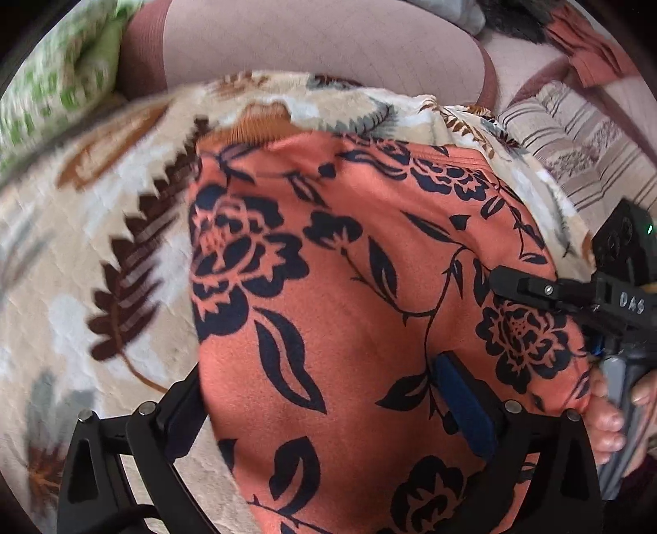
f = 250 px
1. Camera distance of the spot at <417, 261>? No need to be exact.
11cm.
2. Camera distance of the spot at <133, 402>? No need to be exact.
9cm.
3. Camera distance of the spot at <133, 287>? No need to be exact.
12cm.
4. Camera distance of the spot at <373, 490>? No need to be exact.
6cm.
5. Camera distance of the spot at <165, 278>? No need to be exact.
13cm.
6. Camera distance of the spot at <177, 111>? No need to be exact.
20cm.
